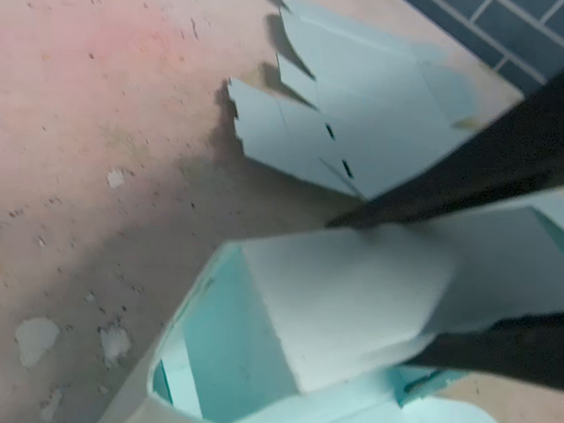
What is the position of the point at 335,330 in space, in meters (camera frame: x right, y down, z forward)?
(0.012, 0.029, 0.125)

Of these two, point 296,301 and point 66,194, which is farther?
point 66,194

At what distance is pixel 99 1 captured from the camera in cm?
34.2

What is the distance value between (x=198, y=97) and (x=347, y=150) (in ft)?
0.393

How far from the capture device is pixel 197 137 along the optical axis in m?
0.306

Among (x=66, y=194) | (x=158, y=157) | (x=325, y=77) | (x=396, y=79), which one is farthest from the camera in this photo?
(x=396, y=79)

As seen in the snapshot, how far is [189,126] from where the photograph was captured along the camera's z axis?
0.308m

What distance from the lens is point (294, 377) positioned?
0.111 m

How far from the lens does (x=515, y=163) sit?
0.433ft

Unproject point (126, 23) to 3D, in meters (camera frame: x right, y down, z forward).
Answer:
(-0.124, -0.141, 0.343)

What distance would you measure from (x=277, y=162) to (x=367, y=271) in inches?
6.65

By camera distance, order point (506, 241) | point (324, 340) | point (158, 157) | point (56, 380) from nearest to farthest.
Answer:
point (324, 340) < point (56, 380) < point (506, 241) < point (158, 157)

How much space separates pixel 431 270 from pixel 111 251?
0.145 metres

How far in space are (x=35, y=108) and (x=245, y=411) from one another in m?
0.214

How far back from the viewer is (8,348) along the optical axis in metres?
0.168

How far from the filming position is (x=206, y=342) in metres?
0.135

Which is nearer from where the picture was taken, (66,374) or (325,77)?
(66,374)

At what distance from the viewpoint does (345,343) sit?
0.125 metres

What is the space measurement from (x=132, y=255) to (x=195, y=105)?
0.136 meters

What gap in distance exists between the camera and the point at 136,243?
9.11 inches

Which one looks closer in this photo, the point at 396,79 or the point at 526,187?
the point at 526,187

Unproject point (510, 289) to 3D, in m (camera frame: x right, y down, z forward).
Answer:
(0.071, 0.024, 0.178)

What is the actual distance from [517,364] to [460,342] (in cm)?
1.2
